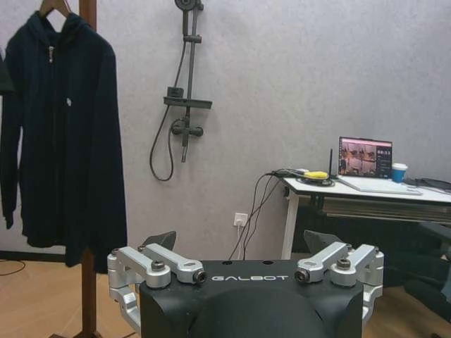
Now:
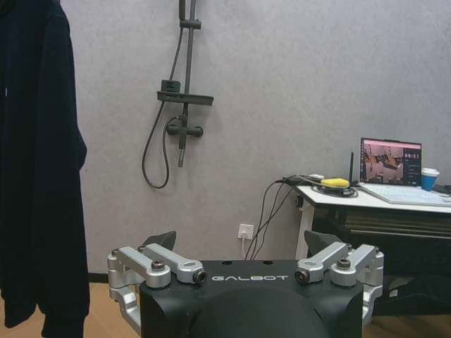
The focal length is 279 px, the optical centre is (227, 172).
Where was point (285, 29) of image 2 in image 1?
[274, 43]
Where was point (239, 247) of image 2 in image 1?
[235, 234]
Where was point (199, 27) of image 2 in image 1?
[199, 42]
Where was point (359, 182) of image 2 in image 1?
[337, 175]
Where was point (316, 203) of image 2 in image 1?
[298, 190]
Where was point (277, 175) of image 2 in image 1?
[267, 169]
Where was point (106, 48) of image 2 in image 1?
[119, 59]
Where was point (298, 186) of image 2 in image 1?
[284, 178]
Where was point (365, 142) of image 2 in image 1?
[343, 140]
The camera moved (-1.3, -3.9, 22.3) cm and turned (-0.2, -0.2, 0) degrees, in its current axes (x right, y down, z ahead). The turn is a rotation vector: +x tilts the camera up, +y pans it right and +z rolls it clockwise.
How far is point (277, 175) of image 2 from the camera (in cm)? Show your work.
In image 1: (267, 169)
Lens distortion: small
Without the rotation = (267, 169) rotated by (0.2, 0.2, 0) degrees = (268, 168)
Disparity in x = 268 - 277 = -9 px, too small to triangulate
Depth ~ 158.3 cm
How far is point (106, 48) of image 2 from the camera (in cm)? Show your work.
In image 1: (119, 59)
Lens distortion: small
Without the rotation = (119, 59) rotated by (0.2, 0.2, 0) degrees = (120, 58)
Disparity in x = 120 - 106 = 14 px
Pixels from centre = 120 - 227 = -107 px
Depth = (focal length * move right - pixels from centre * move ahead) / disparity = (279 * (-1.3) - (-107) * 22.3) / 14 = (-362.7 - (-2386.1)) / 14 = 2023.4 / 14 = 144.5 cm
